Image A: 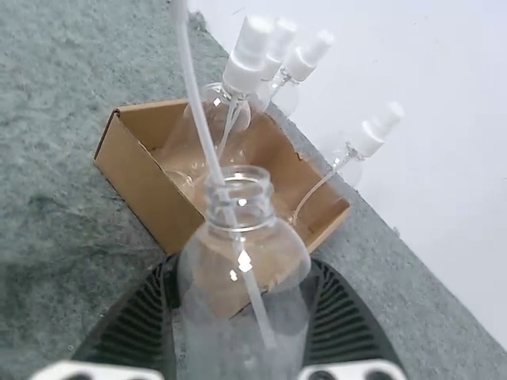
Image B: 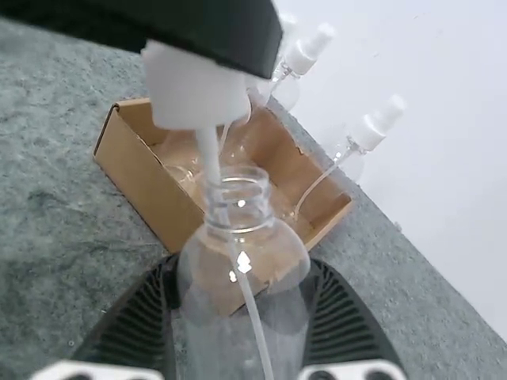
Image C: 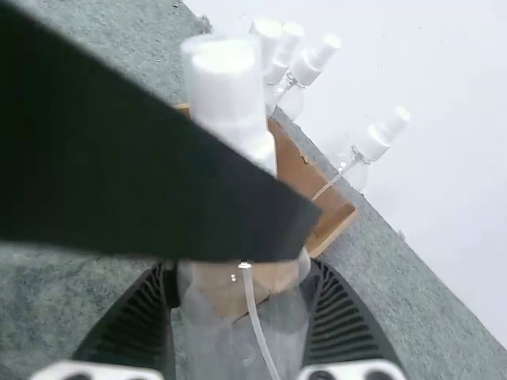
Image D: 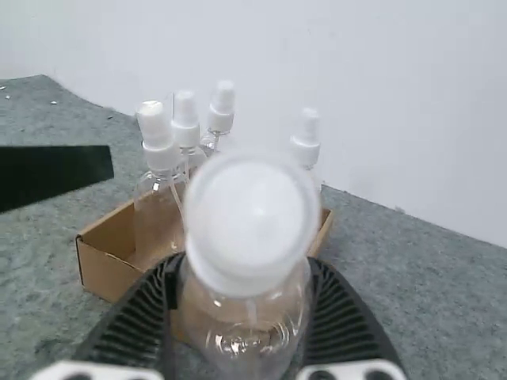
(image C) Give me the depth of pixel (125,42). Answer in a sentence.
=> It's about 38.6 cm away.
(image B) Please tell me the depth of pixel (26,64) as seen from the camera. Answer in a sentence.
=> I'd say 28.5 cm.
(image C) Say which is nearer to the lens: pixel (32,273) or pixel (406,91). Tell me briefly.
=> Pixel (32,273), it seems.
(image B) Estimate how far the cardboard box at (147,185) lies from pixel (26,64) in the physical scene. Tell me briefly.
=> 15.9 cm
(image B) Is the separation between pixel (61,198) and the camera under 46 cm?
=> Yes
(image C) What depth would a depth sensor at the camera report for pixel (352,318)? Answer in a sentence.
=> The depth is 9.3 cm.
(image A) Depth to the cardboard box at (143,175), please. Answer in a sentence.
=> It's about 23.2 cm away.
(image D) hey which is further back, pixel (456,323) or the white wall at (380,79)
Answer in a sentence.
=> I'd go with the white wall at (380,79).
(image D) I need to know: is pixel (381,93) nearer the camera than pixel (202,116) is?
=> Yes
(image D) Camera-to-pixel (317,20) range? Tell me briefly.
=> 40.3 cm or so.
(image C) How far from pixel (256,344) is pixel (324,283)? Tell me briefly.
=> roughly 2.8 cm
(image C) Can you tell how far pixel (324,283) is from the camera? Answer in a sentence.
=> Its depth is about 10.9 cm.
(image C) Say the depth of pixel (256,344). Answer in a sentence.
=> It's roughly 11.1 cm from the lens.
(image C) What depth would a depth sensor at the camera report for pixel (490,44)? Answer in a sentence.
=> The camera is 35.3 cm from pixel (490,44).
